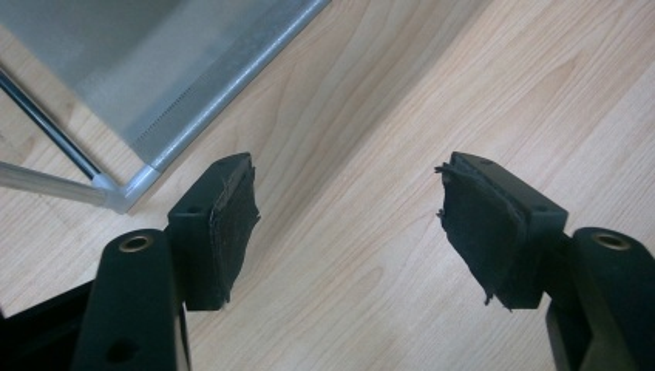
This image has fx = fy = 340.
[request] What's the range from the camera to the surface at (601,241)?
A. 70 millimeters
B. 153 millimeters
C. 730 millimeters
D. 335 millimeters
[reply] A
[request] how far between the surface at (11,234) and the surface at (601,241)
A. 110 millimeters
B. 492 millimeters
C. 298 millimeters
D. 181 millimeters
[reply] C
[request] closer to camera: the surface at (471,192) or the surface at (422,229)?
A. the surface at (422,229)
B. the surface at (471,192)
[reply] B
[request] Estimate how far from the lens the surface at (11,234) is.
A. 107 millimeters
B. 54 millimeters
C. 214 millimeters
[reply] C
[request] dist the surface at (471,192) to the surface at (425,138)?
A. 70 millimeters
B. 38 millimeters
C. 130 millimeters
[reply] C
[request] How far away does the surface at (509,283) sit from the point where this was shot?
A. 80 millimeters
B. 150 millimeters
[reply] A
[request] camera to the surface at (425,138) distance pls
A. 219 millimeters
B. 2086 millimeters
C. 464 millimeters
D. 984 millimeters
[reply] A
